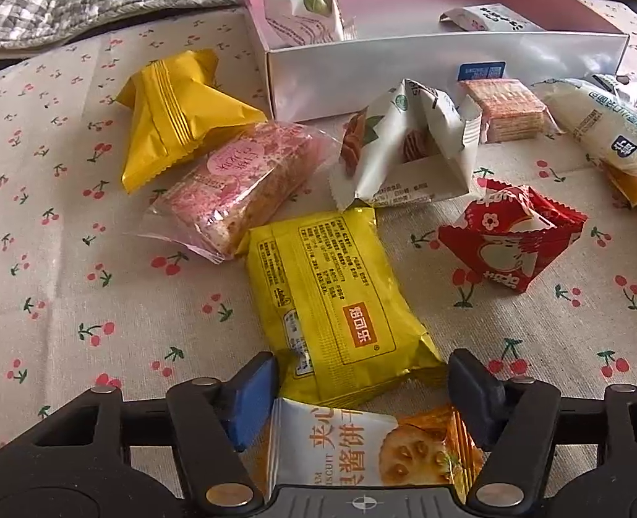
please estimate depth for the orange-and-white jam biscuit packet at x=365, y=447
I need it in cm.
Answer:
The depth is 12.4 centimeters.
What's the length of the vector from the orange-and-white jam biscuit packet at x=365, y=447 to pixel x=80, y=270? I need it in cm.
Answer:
About 15.7 centimeters apart.
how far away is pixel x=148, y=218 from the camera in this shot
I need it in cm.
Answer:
19.3 centimeters, roughly.
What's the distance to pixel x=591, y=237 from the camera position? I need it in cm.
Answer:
18.9 centimeters or so.
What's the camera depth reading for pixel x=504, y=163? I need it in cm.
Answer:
Its depth is about 22.2 centimeters.
